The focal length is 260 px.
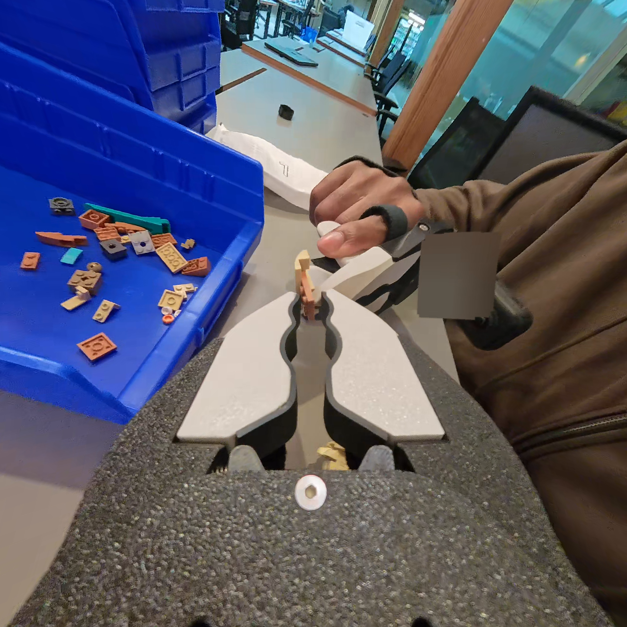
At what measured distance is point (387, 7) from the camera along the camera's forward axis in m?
4.312

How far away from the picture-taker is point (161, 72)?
0.802ft

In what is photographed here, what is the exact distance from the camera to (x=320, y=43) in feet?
11.638

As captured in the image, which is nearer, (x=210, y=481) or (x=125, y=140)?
(x=210, y=481)

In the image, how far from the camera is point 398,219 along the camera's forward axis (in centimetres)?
17.2

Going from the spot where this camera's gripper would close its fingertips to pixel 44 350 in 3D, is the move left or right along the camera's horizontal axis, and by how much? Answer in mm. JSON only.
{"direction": "left", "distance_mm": 178}

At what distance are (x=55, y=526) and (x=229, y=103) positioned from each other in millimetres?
958

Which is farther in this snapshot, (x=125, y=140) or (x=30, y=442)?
(x=125, y=140)

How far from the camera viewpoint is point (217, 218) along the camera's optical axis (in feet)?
0.864

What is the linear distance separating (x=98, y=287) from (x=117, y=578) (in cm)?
23.0

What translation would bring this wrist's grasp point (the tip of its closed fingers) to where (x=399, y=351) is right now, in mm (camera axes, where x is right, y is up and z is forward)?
(30, -22, -55)

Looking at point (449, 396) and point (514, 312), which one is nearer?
point (449, 396)

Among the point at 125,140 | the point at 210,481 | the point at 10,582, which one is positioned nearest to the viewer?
the point at 210,481

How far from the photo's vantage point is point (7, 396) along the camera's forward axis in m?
0.155

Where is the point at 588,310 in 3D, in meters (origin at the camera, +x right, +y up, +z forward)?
(0.245, 0.003, 0.234)

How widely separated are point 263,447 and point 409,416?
1.55 inches

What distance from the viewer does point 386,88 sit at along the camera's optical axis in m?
3.125

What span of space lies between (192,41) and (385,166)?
128.5 cm

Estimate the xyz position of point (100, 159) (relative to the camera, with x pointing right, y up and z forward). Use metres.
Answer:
(-0.196, 0.142, 0.241)

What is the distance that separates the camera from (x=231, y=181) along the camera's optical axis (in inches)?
9.45

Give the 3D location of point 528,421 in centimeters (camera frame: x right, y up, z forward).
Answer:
(20.7, -10.4, 25.3)

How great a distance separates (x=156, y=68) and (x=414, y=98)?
1557 millimetres

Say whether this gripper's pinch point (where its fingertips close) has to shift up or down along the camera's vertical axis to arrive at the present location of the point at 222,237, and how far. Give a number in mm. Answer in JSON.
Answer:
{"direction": "up", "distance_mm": 70}

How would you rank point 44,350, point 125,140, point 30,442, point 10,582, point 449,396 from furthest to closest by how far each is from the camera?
1. point 125,140
2. point 44,350
3. point 30,442
4. point 10,582
5. point 449,396

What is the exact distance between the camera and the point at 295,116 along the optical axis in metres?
0.905

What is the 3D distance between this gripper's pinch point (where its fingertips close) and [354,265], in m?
0.032

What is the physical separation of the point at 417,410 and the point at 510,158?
87.0 cm
